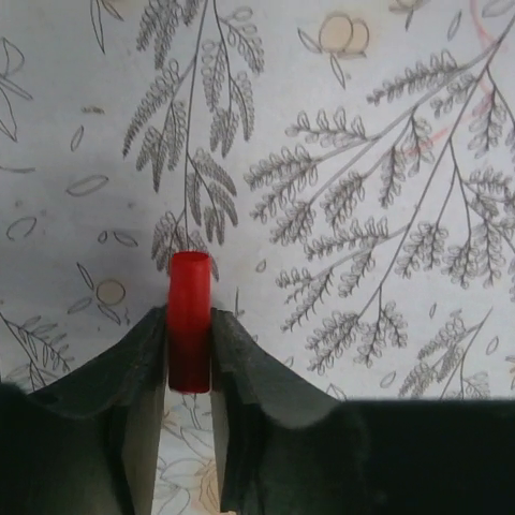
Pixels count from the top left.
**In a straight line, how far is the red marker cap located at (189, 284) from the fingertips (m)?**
Roughly 0.024m

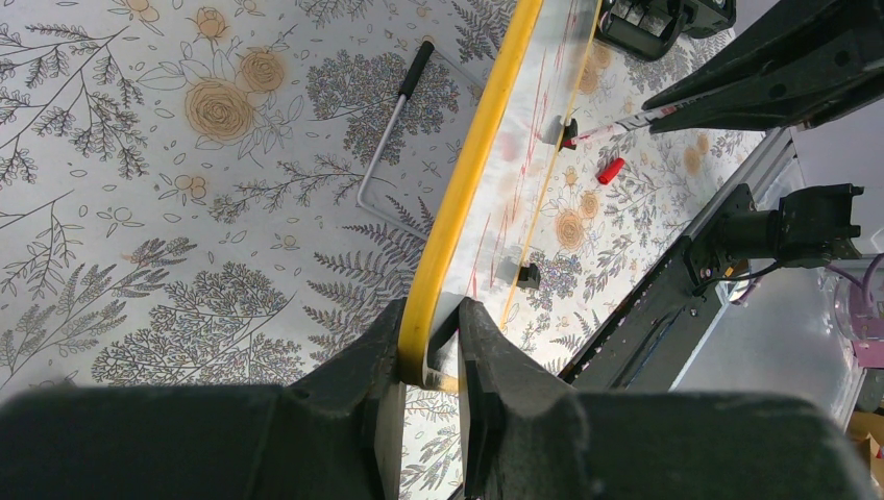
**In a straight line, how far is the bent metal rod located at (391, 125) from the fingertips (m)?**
Roughly 0.232m

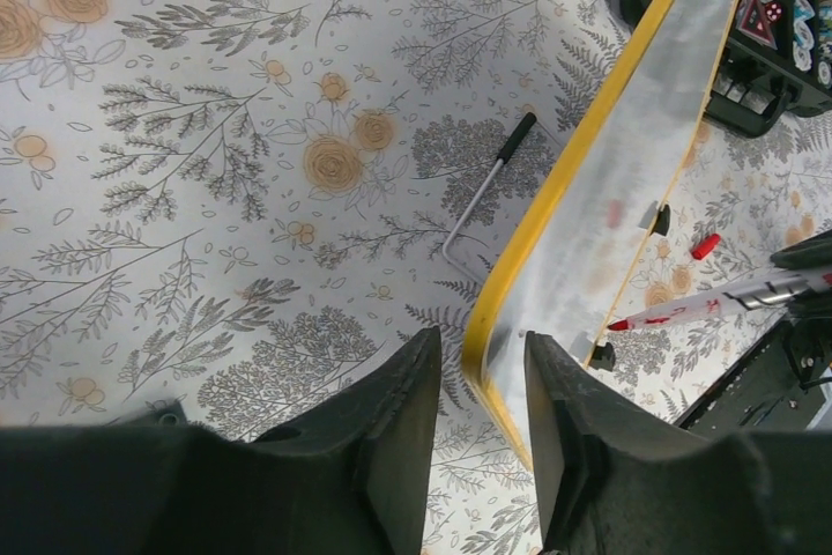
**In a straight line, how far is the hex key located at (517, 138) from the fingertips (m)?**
Roughly 0.298m

